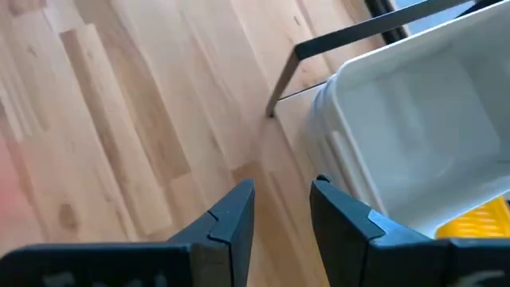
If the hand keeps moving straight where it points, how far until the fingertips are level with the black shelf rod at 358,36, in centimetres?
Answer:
9.9 centimetres
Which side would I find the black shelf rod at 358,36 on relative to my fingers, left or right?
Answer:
right
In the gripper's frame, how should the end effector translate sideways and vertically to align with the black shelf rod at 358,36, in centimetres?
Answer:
5.9 centimetres right, 6.3 centimetres up
